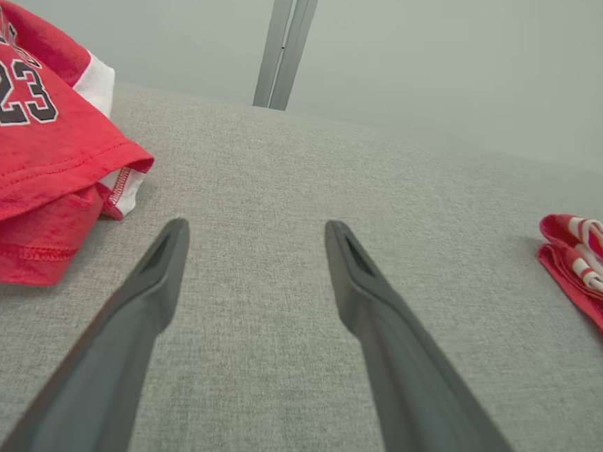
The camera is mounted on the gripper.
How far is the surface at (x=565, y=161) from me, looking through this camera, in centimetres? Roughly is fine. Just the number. 96
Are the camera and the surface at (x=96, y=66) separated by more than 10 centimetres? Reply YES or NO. YES
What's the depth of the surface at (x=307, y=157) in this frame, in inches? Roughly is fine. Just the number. 13
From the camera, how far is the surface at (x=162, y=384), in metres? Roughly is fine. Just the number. 0.14
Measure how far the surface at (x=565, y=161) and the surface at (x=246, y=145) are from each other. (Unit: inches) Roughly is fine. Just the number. 39
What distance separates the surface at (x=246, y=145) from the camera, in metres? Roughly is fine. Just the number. 0.30
